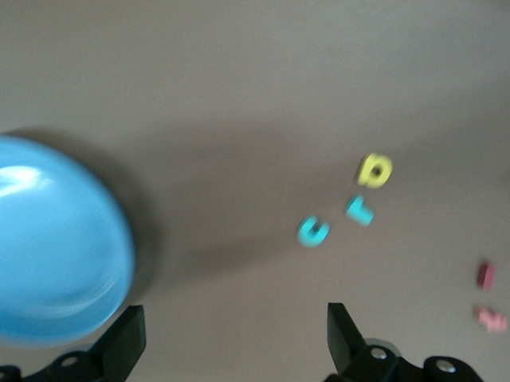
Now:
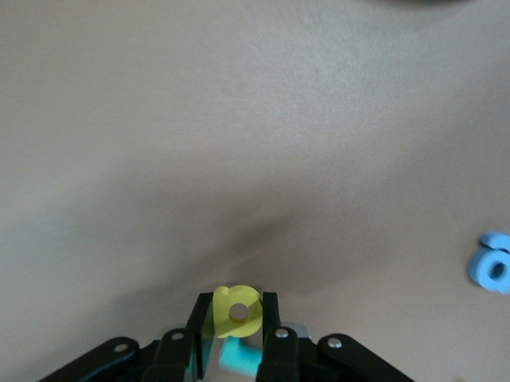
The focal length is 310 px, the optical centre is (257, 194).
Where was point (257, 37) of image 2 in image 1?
out of view
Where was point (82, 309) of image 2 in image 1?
[269, 159]
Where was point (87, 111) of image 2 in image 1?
[312, 25]
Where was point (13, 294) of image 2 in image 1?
[229, 140]
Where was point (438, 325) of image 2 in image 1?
[485, 216]
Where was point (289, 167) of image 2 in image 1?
[426, 90]
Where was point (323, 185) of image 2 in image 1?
[443, 107]
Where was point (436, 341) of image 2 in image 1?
[479, 227]
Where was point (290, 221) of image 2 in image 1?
[415, 127]
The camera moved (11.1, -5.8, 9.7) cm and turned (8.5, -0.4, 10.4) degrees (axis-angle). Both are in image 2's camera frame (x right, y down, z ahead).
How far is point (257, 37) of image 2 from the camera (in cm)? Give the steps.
Same point in image 1: out of view, so can't triangulate
Estimated depth ≈ 15.7 cm
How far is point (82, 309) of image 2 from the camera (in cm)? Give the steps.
Same point in image 1: (269, 159)
Lens distortion: small
Without the rotation = (269, 159) rotated by (-8.5, 0.4, -10.4) degrees = (269, 203)
Disparity in x = 269 - 82 = 187 px
Pixels from centre = 269 - 257 = 12 px
Depth = (focal length * move right - pixels from centre * move ahead) / disparity = (310 * 11.1 - 12 * 9.7) / 187 = (3441 - 116.4) / 187 = 3324.6 / 187 = 17.8 cm
